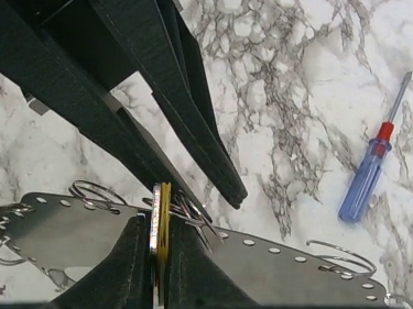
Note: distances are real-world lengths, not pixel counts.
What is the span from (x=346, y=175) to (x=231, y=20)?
23.1 centimetres

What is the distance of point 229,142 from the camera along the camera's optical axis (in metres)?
0.478

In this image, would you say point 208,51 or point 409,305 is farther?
point 208,51

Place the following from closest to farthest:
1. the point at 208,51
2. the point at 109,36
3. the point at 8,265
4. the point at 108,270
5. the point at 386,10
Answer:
the point at 108,270, the point at 109,36, the point at 8,265, the point at 208,51, the point at 386,10

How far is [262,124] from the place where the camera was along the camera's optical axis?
1.602ft

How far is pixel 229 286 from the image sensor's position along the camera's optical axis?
0.280ft

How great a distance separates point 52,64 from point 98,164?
336 millimetres

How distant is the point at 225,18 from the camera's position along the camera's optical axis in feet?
1.760

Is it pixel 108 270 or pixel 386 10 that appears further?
pixel 386 10

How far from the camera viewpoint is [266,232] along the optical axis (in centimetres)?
44.5

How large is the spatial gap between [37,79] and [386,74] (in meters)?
0.477

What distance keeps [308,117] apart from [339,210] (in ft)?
0.365

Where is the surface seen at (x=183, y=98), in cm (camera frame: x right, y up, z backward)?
(-0.8, 1.8, -14.2)

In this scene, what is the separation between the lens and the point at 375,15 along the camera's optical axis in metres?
0.552

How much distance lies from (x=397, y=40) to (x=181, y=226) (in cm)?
50.3

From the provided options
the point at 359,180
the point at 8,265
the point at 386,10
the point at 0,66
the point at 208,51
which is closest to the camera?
the point at 0,66

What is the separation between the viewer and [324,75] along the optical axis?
516 mm

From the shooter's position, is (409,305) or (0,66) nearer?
(0,66)

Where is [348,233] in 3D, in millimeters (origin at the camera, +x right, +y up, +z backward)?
(147, -82, -451)

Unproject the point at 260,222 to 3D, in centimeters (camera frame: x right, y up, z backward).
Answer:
(5.5, -7.1, -44.8)

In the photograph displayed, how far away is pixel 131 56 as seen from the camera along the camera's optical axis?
13.6cm

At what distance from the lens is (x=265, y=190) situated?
46.1cm

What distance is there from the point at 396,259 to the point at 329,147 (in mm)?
136
